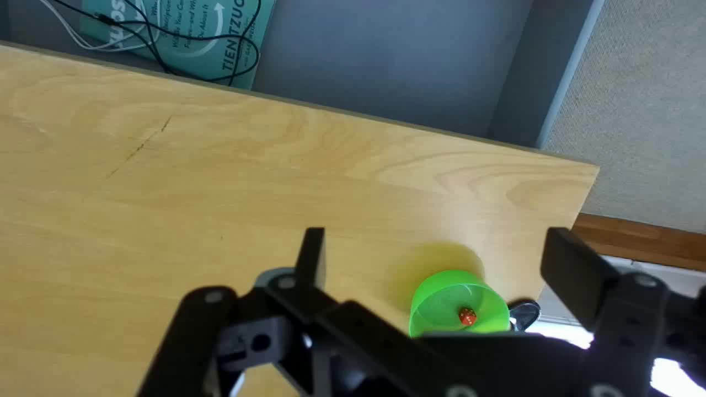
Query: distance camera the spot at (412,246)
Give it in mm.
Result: About 483 mm from the camera.
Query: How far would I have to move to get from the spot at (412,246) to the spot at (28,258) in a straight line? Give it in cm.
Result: ~44.5 cm
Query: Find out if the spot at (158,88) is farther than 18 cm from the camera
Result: yep
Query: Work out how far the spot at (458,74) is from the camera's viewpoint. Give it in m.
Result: Estimated at 0.632 m.
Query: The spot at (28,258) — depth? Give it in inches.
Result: About 18.4 in from the camera.
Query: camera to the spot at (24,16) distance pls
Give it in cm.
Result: The camera is 54.6 cm from the spot at (24,16).
